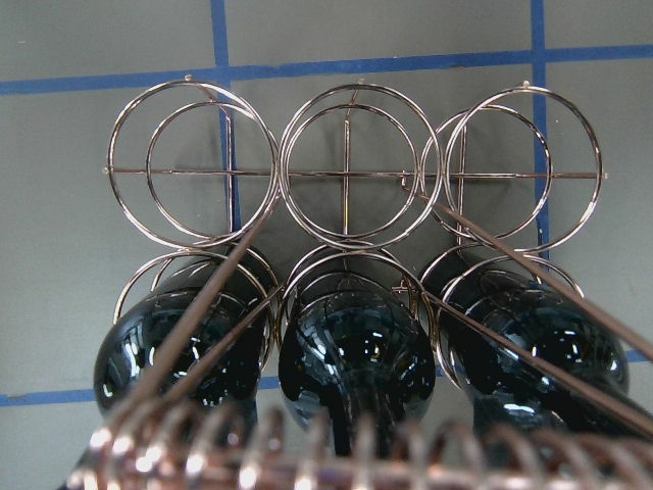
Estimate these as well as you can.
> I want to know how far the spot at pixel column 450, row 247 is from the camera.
36.2 cm
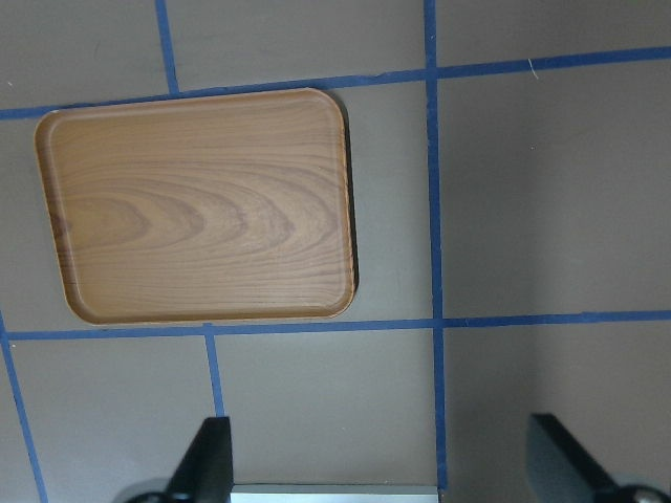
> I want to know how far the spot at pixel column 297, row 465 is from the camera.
54.4 cm
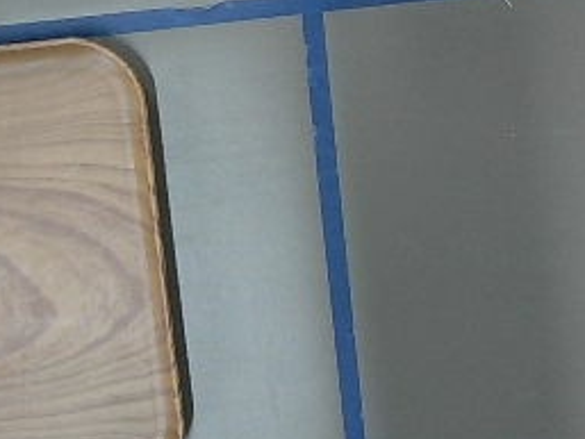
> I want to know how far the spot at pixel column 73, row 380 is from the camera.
51.5 cm
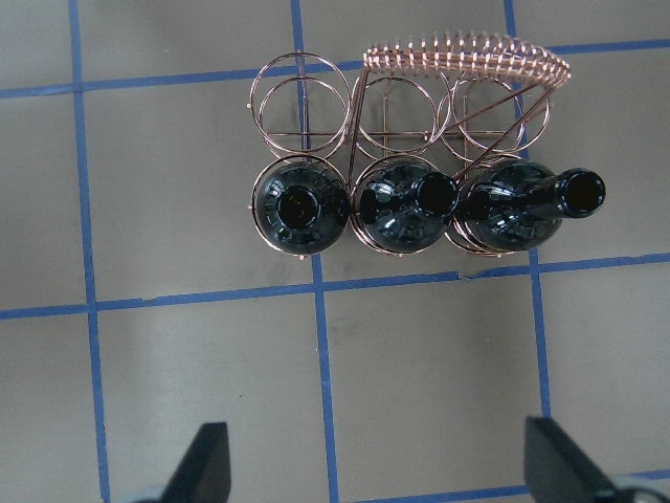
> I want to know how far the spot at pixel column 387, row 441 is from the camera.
52.3 cm
